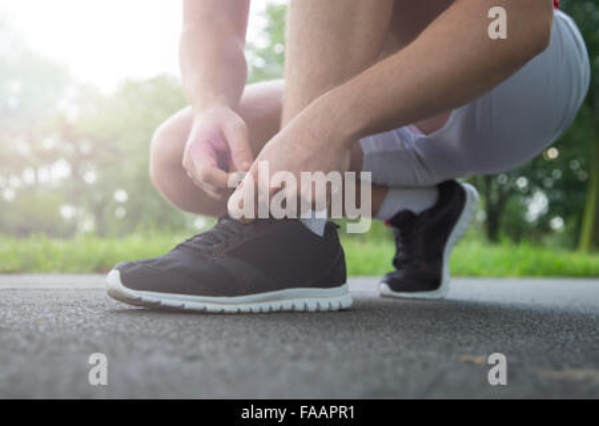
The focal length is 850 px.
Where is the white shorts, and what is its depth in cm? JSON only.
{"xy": [491, 120], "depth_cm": 120.0}
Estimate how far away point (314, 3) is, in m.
0.96
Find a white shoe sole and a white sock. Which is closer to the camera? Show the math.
White shoe sole: pixel (234, 304), depth ≈ 99.7 cm
White sock: pixel (407, 201), depth ≈ 134.7 cm
Compare the depths: 99.7 < 134.7
Answer: white shoe sole
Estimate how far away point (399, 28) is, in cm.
119.4
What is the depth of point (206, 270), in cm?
98.7
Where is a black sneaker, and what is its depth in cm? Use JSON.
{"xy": [241, 272], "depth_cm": 100.3}
